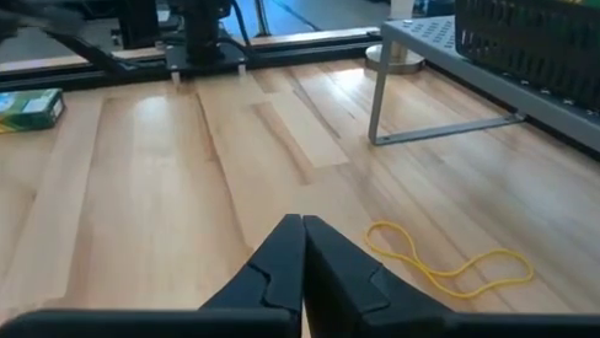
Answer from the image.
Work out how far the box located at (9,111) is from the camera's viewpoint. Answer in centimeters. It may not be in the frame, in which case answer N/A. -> Estimated at 46.7 cm.
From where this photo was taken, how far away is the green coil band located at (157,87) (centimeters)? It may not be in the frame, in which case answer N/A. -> N/A
